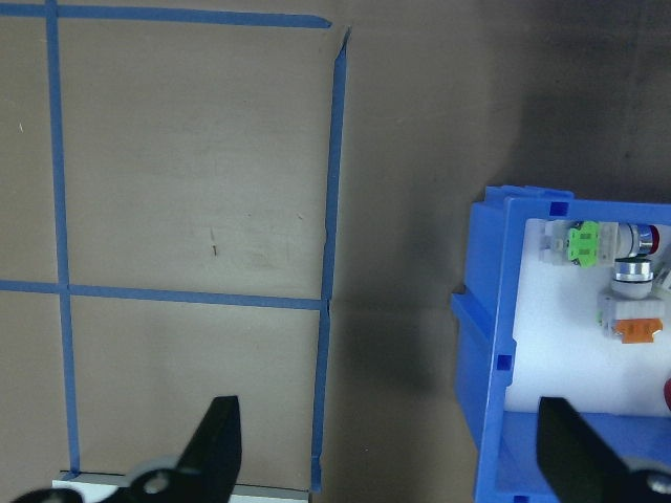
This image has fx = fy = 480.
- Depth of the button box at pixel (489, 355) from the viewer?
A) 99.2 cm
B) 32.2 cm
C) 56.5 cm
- B
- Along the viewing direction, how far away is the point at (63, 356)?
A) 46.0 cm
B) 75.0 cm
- A
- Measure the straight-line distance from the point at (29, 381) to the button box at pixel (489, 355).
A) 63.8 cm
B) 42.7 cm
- B
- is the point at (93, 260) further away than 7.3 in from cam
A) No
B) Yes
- B
